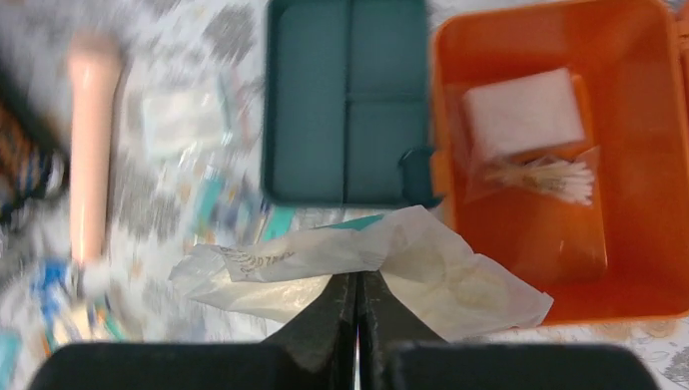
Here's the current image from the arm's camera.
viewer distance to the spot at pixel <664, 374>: 368 millimeters
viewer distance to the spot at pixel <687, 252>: 273 millimeters
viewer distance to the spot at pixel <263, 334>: 429 millimeters
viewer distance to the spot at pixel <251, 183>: 443 millimeters
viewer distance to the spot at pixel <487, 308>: 148 millimeters
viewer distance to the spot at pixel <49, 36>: 494 millimeters
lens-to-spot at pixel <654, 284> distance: 309 millimeters
